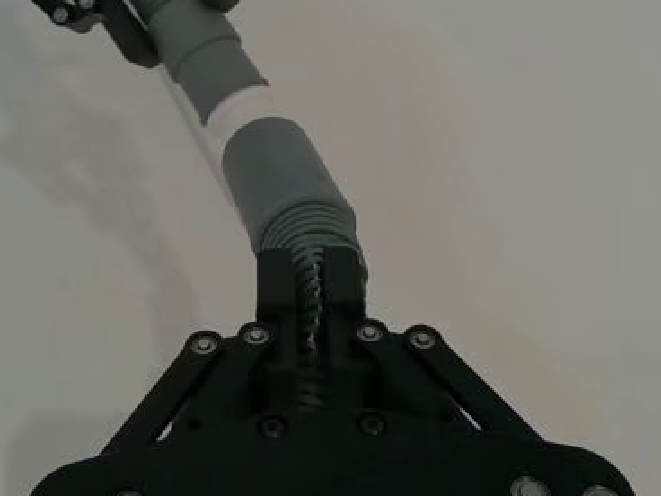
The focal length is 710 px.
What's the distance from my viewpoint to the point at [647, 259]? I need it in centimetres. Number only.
37.3
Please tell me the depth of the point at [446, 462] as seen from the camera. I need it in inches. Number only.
4.5
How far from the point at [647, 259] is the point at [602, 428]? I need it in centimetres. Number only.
8.8
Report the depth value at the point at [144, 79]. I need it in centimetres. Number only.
52.4
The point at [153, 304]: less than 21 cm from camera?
no
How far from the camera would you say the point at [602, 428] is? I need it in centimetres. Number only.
37.5
